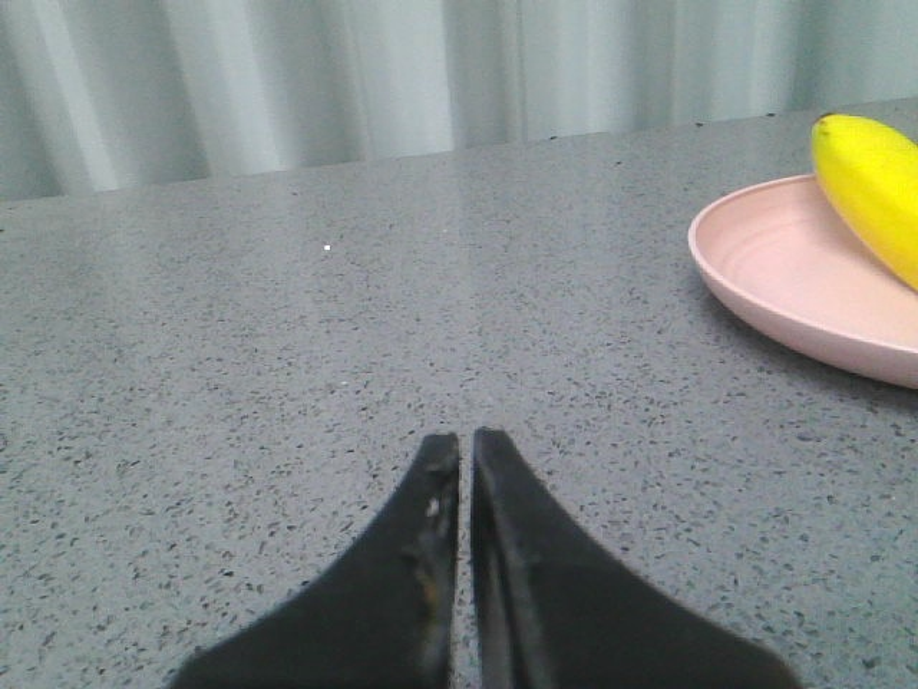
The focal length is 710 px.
[request] Q: fingertip offset to the banana near 869,184 in gripper frame?
[reply] Right 7.0 in, up 0.7 in, forward 8.0 in.
[request] Along the direction of approach, how far does the pink plate near 782,272 lie ahead of the tips?
[reply] 8.4 in.
[request] left/right distance from the fingertips to the pink plate near 782,272
[reply] Right 5.9 in.
